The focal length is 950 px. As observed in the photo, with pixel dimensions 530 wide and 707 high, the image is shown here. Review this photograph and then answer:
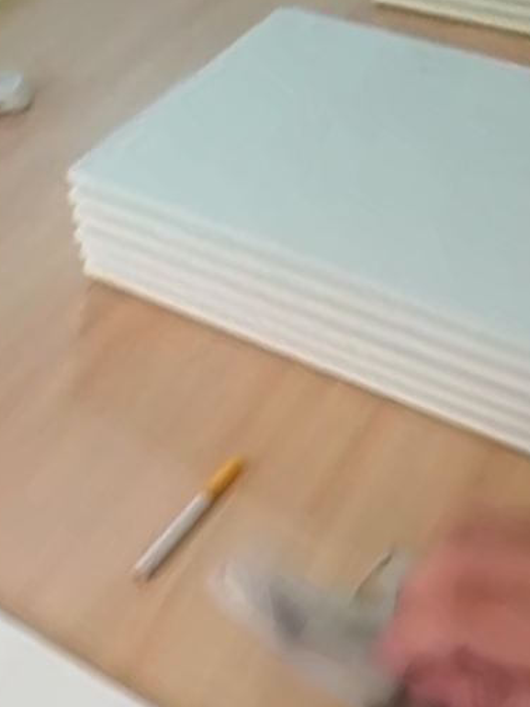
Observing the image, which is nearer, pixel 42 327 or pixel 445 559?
pixel 445 559

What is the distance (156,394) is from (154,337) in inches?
1.88

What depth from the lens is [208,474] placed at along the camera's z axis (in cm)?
51.6

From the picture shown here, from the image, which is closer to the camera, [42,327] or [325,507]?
[325,507]

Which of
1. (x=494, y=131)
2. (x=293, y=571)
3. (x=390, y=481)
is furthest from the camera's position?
(x=494, y=131)

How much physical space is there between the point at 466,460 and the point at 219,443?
5.40 inches

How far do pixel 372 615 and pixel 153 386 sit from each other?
8.24 inches

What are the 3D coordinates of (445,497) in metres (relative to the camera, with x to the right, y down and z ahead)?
(0.101, 0.080, 0.550)

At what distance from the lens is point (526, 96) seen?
67.2 centimetres

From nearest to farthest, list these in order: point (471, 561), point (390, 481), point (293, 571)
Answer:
point (471, 561) < point (293, 571) < point (390, 481)

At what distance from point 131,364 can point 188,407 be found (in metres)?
0.047

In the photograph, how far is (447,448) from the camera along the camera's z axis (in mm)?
541

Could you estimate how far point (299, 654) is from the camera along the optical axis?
348 mm

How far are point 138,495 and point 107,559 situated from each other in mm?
37

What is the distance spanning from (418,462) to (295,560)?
110 millimetres

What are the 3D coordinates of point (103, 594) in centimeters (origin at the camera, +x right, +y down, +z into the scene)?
(-7.9, 11.7, 47.7)

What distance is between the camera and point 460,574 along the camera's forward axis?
33.5 centimetres

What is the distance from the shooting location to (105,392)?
552mm

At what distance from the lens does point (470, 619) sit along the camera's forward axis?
0.330 m

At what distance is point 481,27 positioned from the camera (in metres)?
0.882

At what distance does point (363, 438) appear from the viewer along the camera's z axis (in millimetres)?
562

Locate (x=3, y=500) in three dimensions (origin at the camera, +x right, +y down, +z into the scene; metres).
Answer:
(-0.140, 0.078, 0.516)

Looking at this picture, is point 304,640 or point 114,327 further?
point 114,327
